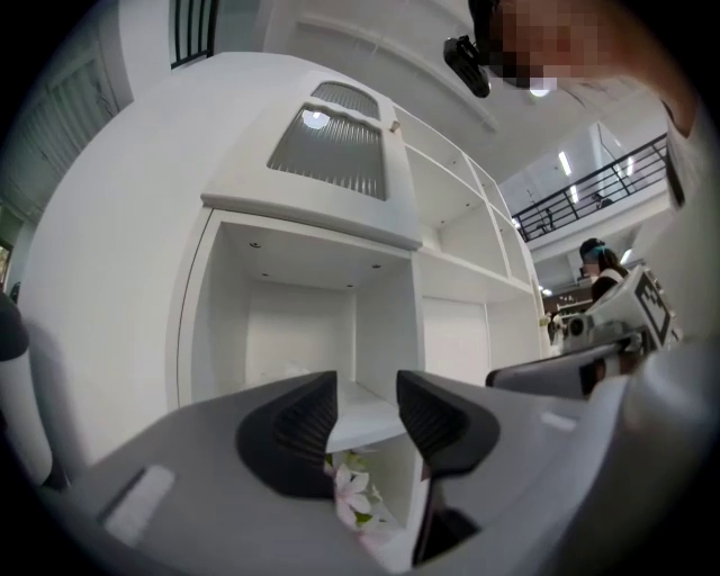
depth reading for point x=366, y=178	24.0 centimetres
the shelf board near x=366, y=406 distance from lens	24.4 centimetres
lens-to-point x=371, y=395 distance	29.4 centimetres
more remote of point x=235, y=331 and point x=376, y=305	point x=376, y=305
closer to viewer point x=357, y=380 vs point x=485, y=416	point x=485, y=416
